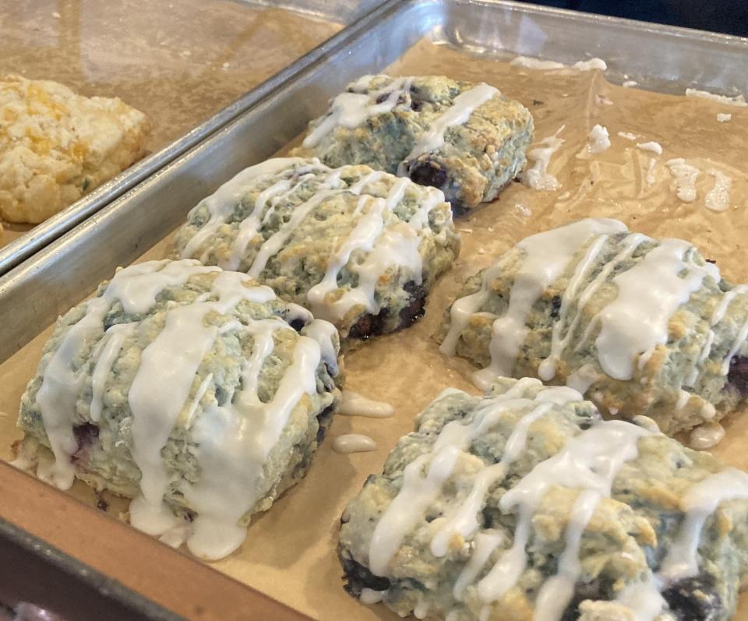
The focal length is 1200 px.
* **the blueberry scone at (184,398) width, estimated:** 8.5 cm
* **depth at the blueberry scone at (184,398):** 33.8 cm
